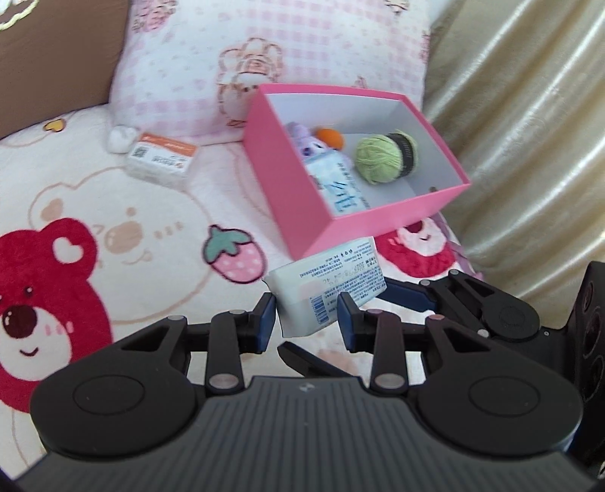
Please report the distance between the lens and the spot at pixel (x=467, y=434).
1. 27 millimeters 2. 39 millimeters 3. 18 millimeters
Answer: 2
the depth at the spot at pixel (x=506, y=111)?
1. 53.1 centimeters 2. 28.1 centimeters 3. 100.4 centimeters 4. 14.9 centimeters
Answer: 1
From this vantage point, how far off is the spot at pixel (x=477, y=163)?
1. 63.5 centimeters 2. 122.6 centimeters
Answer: 1
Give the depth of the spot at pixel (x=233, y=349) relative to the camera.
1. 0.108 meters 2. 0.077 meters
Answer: 2
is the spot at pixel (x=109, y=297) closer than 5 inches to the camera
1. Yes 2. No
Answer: 2
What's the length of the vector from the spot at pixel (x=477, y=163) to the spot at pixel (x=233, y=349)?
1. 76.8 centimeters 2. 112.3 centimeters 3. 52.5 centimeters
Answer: 1
